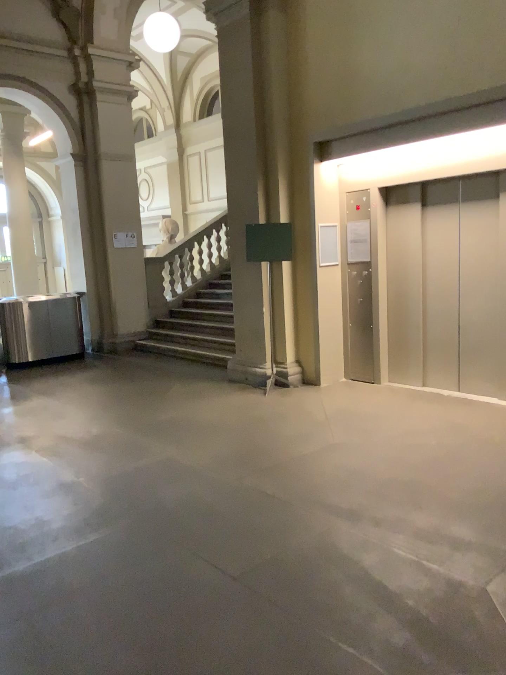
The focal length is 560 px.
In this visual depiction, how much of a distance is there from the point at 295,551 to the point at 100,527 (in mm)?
1134

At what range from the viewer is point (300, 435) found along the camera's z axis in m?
4.58

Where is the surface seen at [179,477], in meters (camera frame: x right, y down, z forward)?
(-0.50, 1.01, 3.84)

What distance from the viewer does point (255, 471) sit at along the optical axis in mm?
3873

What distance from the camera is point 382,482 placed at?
11.8 ft

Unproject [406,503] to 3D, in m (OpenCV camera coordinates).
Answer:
(0.90, 1.01, 3.27)

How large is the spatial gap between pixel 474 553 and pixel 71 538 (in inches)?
82.7

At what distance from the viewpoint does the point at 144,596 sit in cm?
251

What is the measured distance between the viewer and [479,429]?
14.6 feet

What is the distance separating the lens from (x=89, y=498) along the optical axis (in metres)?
3.56

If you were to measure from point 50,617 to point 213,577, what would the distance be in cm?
72

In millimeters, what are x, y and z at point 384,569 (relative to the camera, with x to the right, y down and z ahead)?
(622, 1119, 2615)

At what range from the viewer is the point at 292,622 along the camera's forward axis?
7.50ft

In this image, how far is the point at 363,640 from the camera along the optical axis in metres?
2.16

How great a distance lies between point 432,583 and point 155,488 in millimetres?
1868

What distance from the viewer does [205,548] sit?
2.89 m
